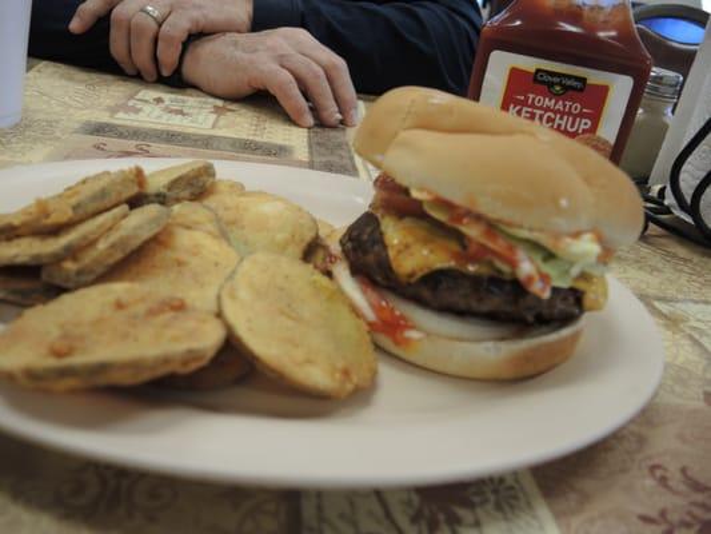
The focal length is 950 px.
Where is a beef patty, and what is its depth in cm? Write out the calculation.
Pixel: (455, 283)
Edge pixels: (343, 248), (578, 315)
Size in pixels = sqrt((578 - 343)^2 + (315 - 248)^2) = 244 px
Real size ≈ 9.7 cm
Depth = focal length * real size / size in pixels = 950 * 9.7 / 244 = 37.8 cm
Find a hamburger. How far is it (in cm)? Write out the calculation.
Pixel: (480, 236)
Edge pixels: (355, 138), (582, 319)
Size in pixels = sqrt((582 - 355)^2 + (319 - 138)^2) = 290 px
Real size ≈ 11.4 cm
Depth = focal length * real size / size in pixels = 950 * 11.4 / 290 = 37.3 cm
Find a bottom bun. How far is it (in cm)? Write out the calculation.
Pixel: (488, 353)
Edge pixels: (382, 347), (574, 350)
Size in pixels = sqrt((574 - 382)^2 + (350 - 347)^2) = 192 px
Real size ≈ 7.5 cm
Depth = focal length * real size / size in pixels = 950 * 7.5 / 192 = 37.1 cm
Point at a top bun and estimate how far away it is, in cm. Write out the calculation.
Pixel: (498, 164)
Edge pixels: (364, 119), (642, 218)
Size in pixels = sqrt((642 - 364)^2 + (218 - 119)^2) = 295 px
Real size ≈ 11.4 cm
Depth = focal length * real size / size in pixels = 950 * 11.4 / 295 = 36.7 cm
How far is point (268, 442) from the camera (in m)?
0.289
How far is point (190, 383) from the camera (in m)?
0.332
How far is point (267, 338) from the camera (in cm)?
32.7
